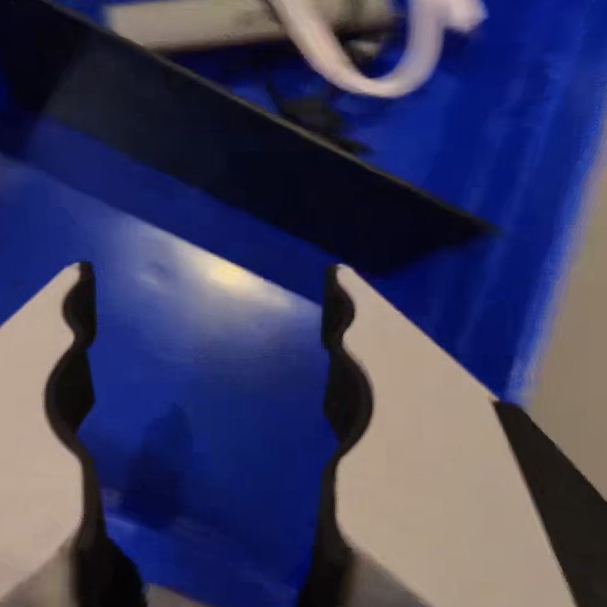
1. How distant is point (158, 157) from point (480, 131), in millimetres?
137 mm.
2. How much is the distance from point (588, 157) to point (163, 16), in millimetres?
164 mm.
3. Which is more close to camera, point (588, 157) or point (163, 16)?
Point (588, 157).
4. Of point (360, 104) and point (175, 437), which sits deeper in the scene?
Point (360, 104).
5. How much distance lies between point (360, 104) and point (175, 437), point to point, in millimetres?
178 mm.
